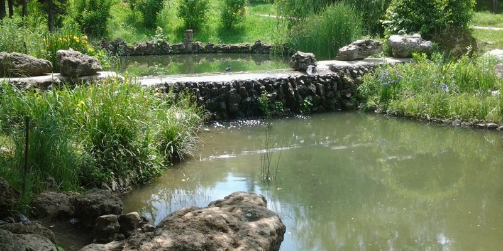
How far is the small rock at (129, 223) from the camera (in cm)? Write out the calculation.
Edges: (130, 212), (130, 234)
Real size ≈ 21.1 cm
Apparent size = 234 - 212 = 22 px
Focal length ≈ 560 px
Depth = focal length * real size / apparent size = 560 * 21.1 / 22 = 537.1 cm
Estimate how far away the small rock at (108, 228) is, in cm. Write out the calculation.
Edges: (106, 214), (106, 242)
Real size ≈ 25.3 cm
Apparent size = 242 - 214 = 28 px
Depth = focal length * real size / apparent size = 560 * 25.3 / 28 = 506.0 cm
